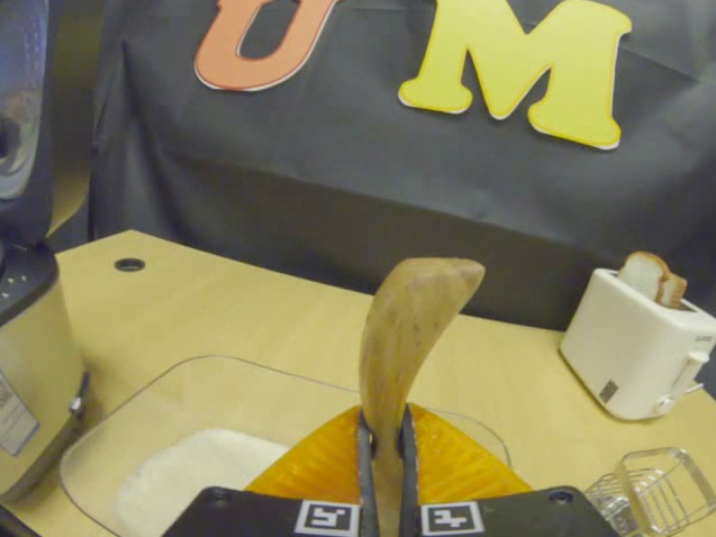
Prompt: Point to the toaster, then give the depth in inches.
Response: [639, 348], 12.3 inches

